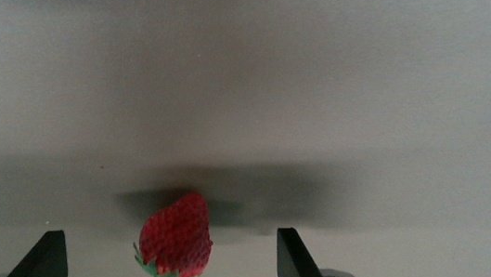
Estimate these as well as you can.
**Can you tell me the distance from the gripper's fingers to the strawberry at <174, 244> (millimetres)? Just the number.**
16

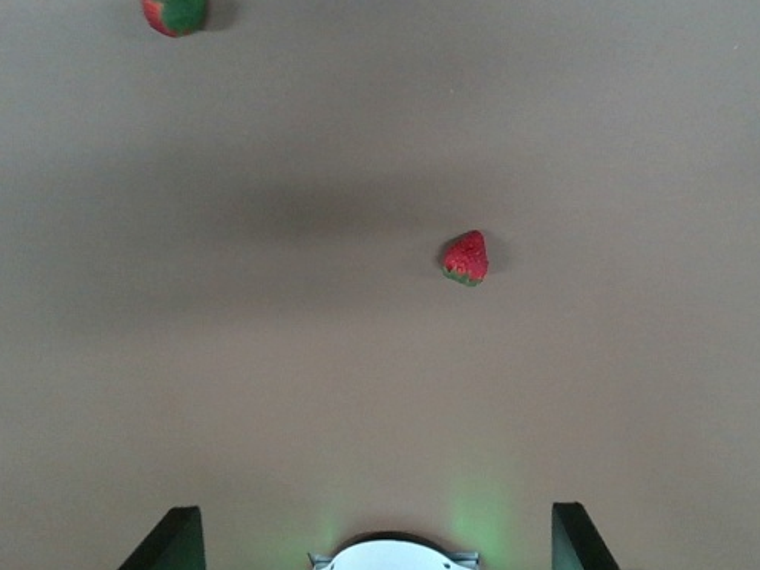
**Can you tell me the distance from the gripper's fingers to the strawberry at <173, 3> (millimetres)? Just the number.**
297

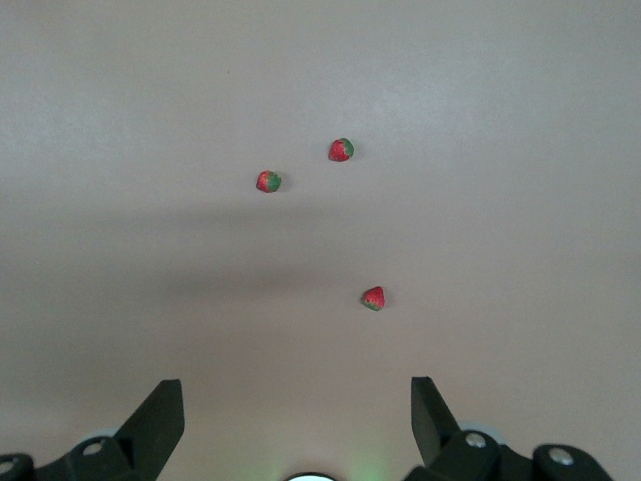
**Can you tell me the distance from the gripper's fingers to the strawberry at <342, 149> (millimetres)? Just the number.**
413

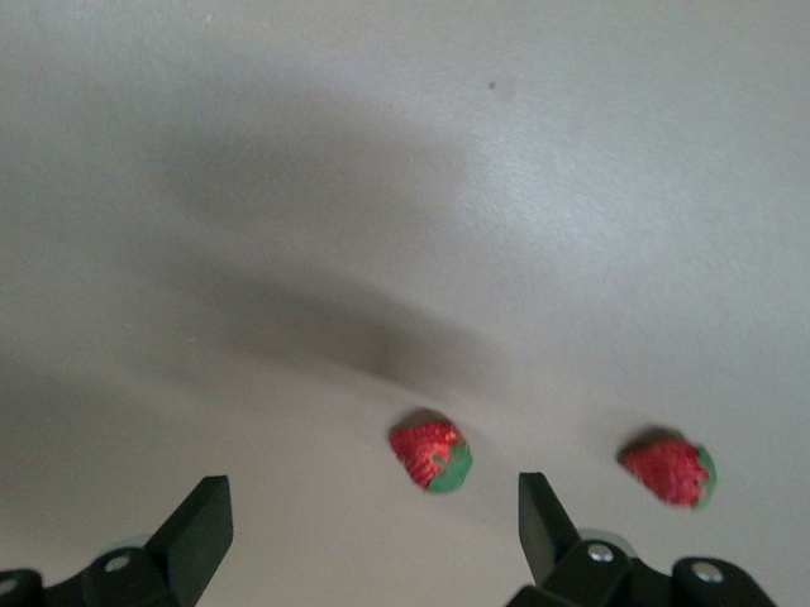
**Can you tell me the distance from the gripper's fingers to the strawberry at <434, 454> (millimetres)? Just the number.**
61

